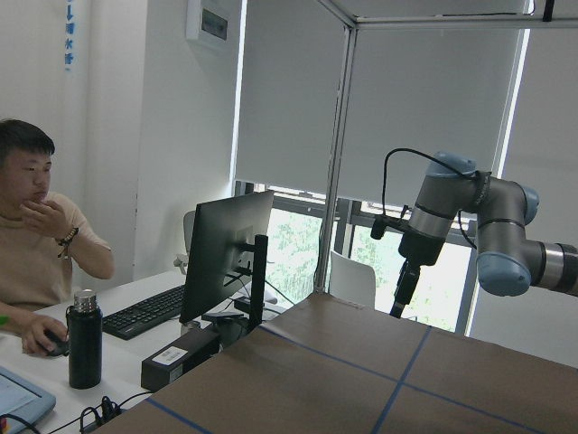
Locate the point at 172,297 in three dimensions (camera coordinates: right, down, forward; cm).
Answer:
(-41.8, 28.0, 150.0)

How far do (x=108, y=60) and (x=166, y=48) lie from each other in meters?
0.31

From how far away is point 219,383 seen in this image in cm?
88.2

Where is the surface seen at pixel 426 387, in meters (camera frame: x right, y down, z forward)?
(0.317, 0.389, 0.966)

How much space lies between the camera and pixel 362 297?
210.8cm

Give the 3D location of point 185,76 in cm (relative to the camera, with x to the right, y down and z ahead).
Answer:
(-60.2, -82.8, 244.1)

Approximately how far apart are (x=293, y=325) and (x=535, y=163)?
1670 mm

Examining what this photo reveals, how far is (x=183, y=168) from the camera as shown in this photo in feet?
8.42

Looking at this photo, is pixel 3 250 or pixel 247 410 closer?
pixel 247 410

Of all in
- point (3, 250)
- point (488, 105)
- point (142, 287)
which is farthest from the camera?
point (488, 105)

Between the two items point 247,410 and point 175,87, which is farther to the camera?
point 175,87

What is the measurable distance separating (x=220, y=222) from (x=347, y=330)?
1.574 ft

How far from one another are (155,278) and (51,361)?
0.67 m

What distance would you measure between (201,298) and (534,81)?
1990mm

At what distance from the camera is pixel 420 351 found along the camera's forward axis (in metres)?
1.14

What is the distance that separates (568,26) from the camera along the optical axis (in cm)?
107.3

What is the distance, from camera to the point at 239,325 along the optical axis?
1278mm

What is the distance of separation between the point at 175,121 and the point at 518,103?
1857 millimetres

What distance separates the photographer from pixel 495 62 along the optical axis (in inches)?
87.22

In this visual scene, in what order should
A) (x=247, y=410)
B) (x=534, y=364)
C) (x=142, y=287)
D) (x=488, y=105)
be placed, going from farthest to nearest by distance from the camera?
(x=488, y=105) > (x=142, y=287) > (x=534, y=364) > (x=247, y=410)

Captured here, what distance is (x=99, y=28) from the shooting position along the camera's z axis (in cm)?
221.5

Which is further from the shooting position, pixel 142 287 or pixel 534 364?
pixel 142 287

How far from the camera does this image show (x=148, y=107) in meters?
2.23
